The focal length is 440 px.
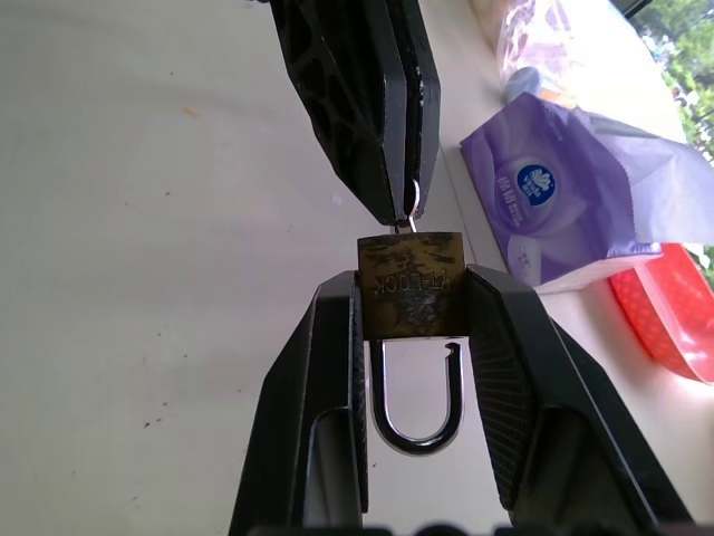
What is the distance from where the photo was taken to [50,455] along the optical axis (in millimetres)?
121

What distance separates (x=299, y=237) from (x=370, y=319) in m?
0.118

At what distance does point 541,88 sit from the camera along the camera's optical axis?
0.359 metres

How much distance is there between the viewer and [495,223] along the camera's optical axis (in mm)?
281

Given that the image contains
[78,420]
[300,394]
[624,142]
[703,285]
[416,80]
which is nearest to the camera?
[300,394]

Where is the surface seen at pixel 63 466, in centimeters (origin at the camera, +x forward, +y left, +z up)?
(12.2, 8.1, -5.6)

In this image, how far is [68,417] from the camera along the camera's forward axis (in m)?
0.127

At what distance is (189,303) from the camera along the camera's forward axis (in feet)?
0.536

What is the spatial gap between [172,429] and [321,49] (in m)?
0.123

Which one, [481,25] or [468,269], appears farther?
[481,25]

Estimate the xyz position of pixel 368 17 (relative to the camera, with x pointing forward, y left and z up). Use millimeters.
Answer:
(88, -3, 51)

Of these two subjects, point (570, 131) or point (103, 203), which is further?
point (570, 131)

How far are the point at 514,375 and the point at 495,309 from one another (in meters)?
0.013

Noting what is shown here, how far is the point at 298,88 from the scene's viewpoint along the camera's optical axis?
0.104m

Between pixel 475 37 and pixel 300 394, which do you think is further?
pixel 475 37

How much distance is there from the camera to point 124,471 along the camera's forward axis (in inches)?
5.11

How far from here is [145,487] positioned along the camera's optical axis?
0.131 meters

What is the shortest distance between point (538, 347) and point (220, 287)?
13.4cm

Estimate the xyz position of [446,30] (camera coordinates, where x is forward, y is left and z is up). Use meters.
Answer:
(0.386, -0.084, 0.210)

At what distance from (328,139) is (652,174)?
21.1 centimetres

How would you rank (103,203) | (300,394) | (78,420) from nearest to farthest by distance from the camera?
(300,394) → (78,420) → (103,203)

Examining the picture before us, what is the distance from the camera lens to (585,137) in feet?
0.758

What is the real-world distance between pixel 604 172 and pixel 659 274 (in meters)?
0.165
